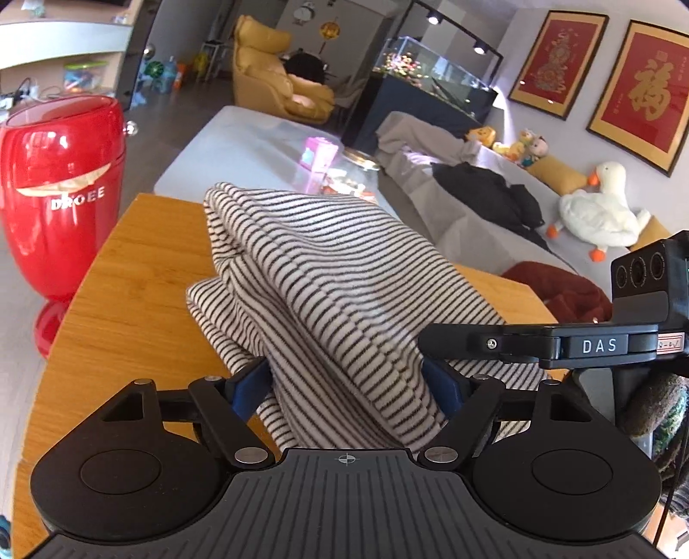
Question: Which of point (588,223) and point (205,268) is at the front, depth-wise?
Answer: point (205,268)

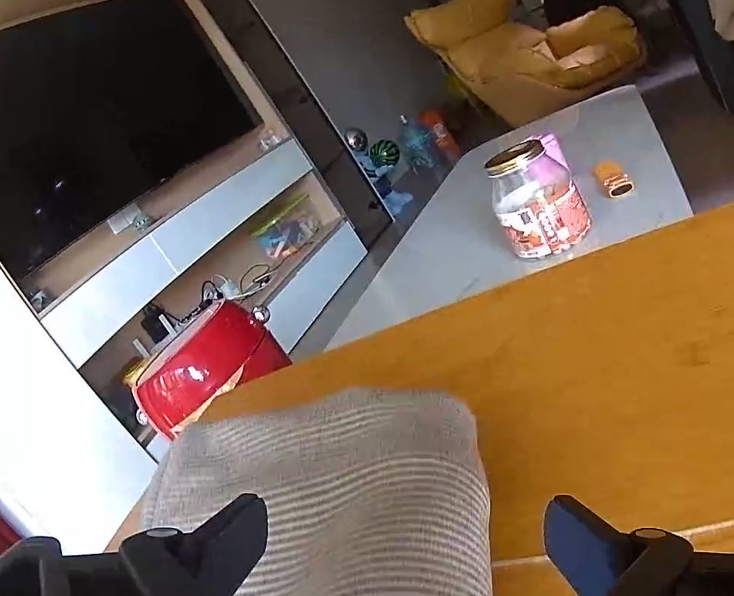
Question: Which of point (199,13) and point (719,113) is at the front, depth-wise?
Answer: point (719,113)

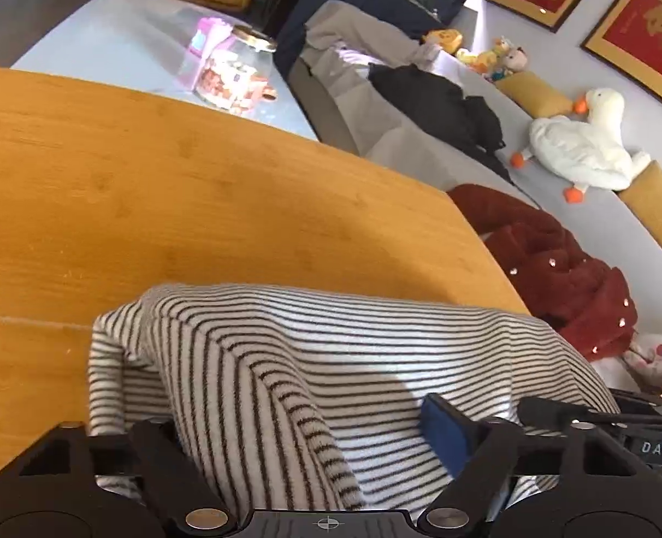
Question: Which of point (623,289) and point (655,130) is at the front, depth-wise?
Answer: point (623,289)

